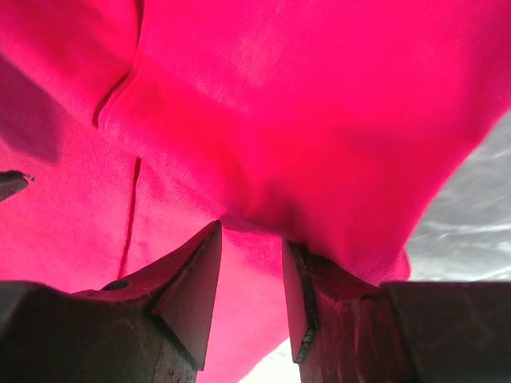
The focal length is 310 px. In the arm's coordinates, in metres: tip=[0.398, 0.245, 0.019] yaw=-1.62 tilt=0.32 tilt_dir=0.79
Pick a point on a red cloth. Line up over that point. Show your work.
Red cloth: at (313, 123)
Where the gripper would land: (250, 228)
Gap right in the image ≈ 0.024 m
Gap up in the image ≈ 0.056 m
Image right, in the arm's axes = (cos(yaw), sin(yaw)) = (cos(-1.62), sin(-1.62)) = (-0.049, -0.999)
Image up, in the arm's axes = (-sin(yaw), cos(yaw)) = (0.999, -0.049)
Move = gap right × image right + gap up × image up = 0.024 × (-0.049, -0.999) + 0.056 × (0.999, -0.049) = (0.055, -0.027) m
Target = tip + move = (0.398, 0.245) + (0.055, -0.027) = (0.453, 0.218) m
Length of the move = √(0.055² + (-0.027)²) = 0.061 m
Lined up before the move (within 0.02 m)? 0.061 ≥ 0.02, so no
